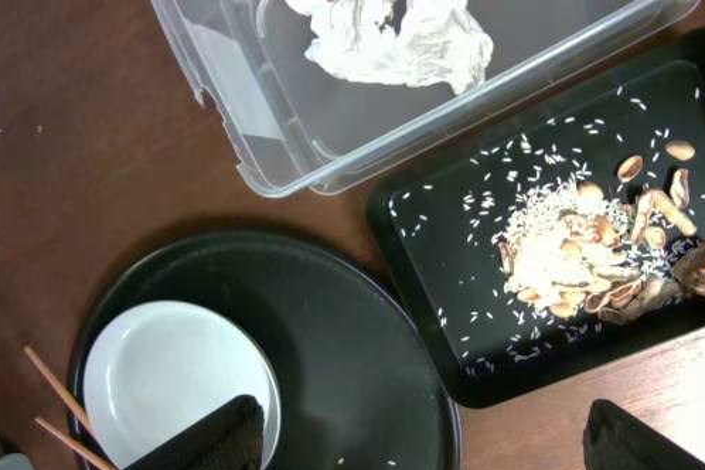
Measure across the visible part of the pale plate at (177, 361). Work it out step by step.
True size: about 17.8 cm
Edge pixels: (84, 384), (276, 386)
Size in the image = sqrt((276 - 84)^2 + (386 - 384)^2) = 192 px
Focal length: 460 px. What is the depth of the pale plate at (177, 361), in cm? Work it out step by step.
Depth = focal length * true size / size in the image = 460 * 17.8 / 192 = 42.6 cm
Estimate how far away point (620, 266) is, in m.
0.347
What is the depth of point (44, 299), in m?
0.431
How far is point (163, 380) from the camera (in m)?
0.419
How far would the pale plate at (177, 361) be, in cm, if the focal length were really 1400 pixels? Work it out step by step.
Depth = focal length * true size / size in the image = 1400 * 17.8 / 192 = 129.8 cm
